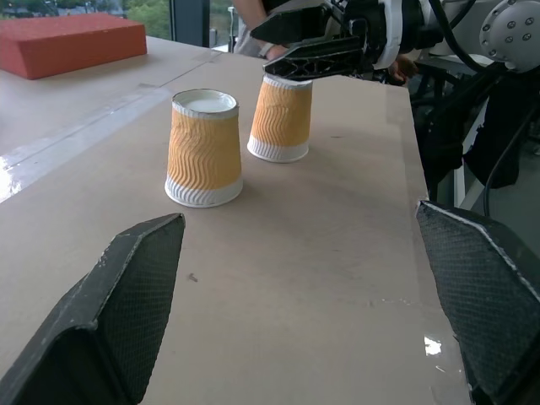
Question: Measure how far pixel column 359, row 364 and pixel column 69, row 94 are from each other. In millimeters, please.
Answer: 482 millimeters

Question: Which one is closer to the lens, pixel column 96, row 217 or pixel column 376, row 319, in this image?
Answer: pixel column 376, row 319

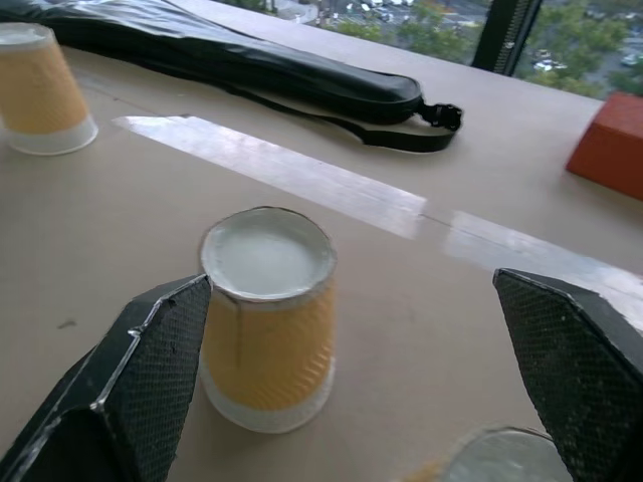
Question: Measure how far pixel column 340, row 101 and pixel column 247, row 454 are from each other. In millimeters, please.
Answer: 351 millimeters

Question: Which one is closer to the lens, pixel column 116, row 50 or pixel column 247, row 454, in this image?
Answer: pixel column 247, row 454

